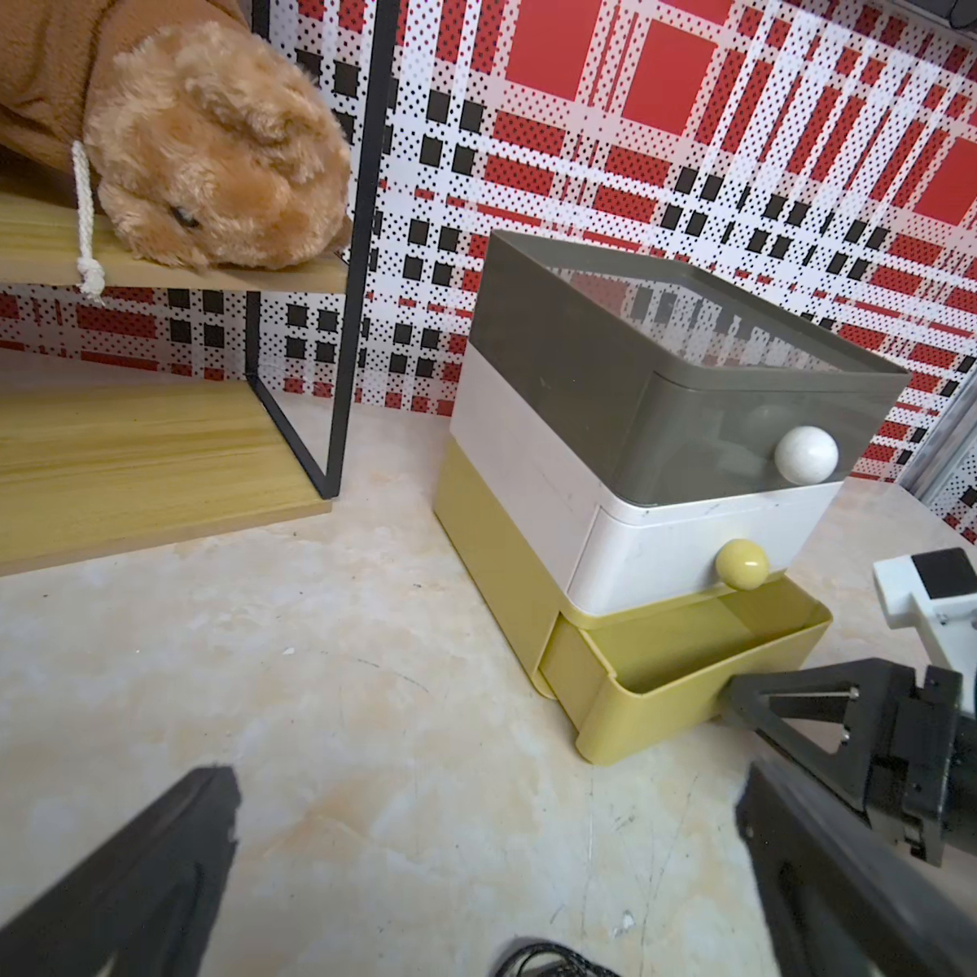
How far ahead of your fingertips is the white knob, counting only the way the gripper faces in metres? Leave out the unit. 0.193
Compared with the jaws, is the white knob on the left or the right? right
